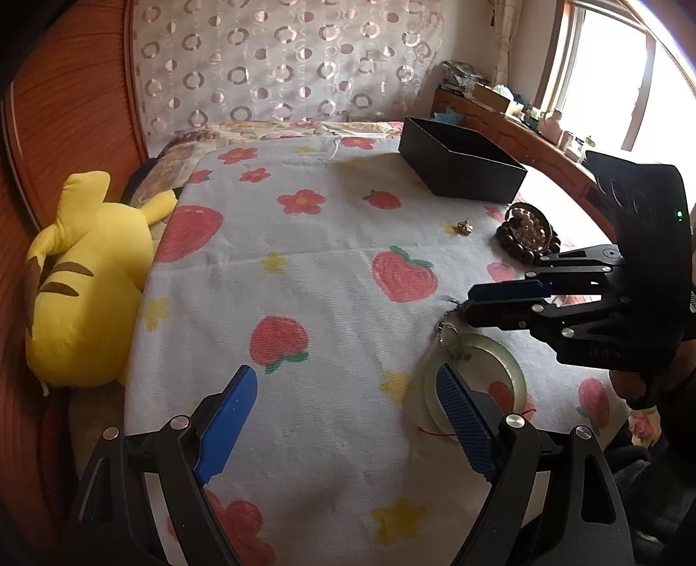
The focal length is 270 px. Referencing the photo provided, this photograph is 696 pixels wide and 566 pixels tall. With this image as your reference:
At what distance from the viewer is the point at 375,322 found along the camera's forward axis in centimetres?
16.5

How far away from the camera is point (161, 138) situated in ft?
4.580

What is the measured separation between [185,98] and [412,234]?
82.20 inches

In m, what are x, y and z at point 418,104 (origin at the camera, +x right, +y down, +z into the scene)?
(0.601, -1.621, 1.787)

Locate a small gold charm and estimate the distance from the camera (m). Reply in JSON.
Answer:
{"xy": [463, 227], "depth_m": 0.234}

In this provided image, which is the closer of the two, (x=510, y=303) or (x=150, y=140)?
(x=510, y=303)

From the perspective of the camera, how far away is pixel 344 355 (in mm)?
149

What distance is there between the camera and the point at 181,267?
0.174 metres

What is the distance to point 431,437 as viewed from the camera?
123mm

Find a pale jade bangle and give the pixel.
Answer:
(500, 348)

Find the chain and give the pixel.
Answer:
[448,333]

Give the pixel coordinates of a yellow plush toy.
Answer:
[87,296]

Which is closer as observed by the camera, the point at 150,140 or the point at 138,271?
the point at 138,271

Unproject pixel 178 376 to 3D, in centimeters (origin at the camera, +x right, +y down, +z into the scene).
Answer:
(-9.7, 4.6, 12.6)

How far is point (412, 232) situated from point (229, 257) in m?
0.153

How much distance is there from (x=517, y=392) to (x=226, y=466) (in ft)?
0.577

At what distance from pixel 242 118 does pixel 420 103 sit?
145.3 cm

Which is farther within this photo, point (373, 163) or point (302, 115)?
point (302, 115)

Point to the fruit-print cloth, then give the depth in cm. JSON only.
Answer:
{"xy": [305, 244], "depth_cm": 20.1}

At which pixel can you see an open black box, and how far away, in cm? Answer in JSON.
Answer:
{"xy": [461, 161], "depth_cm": 23.6}

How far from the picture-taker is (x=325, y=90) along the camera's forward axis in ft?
5.144

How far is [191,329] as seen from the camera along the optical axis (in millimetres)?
146

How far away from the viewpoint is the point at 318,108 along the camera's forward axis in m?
1.683
